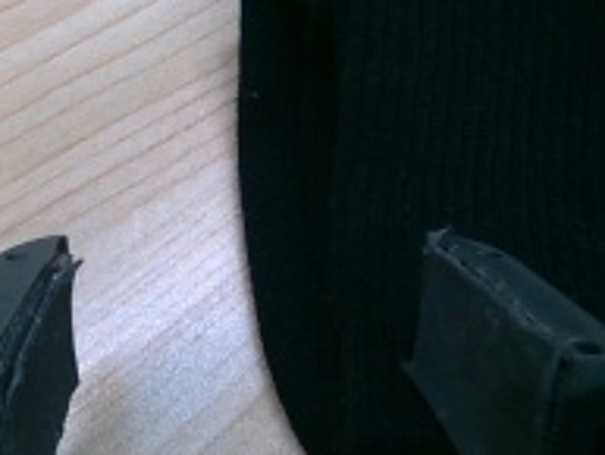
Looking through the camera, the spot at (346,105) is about 13 cm away.
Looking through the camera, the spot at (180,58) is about 16 cm away.
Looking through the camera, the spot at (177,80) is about 16 cm away.
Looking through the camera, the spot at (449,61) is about 13 cm away.
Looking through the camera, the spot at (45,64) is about 15 cm away.
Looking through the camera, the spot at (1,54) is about 15 cm away.
